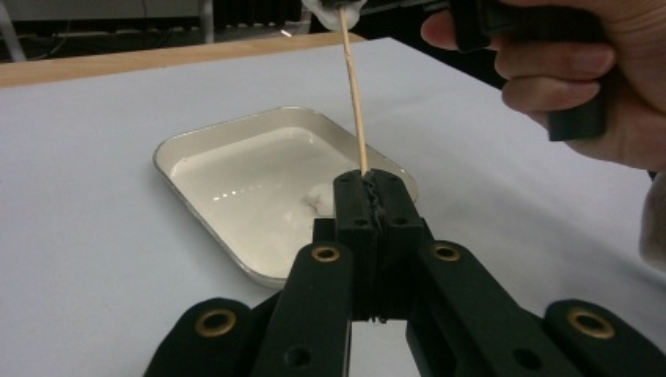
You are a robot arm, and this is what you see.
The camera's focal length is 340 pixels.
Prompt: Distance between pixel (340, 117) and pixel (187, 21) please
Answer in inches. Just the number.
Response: 73.2

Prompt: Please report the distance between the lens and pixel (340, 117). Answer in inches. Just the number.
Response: 14.0

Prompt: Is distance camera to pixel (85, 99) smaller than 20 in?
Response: Yes

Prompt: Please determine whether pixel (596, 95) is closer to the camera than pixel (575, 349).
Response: No

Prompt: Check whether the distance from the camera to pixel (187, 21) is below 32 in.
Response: No

